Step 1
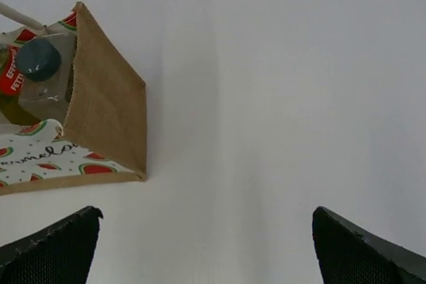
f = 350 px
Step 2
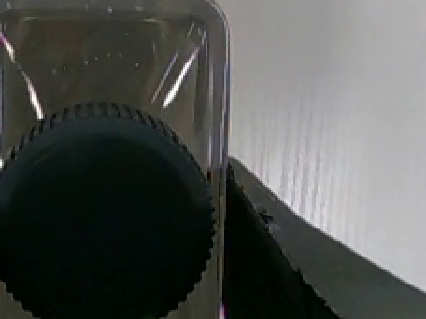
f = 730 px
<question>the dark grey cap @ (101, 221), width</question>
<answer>Around 3.4 cm</answer>
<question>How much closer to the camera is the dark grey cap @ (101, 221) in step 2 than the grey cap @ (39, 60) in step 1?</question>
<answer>17.8 cm</answer>
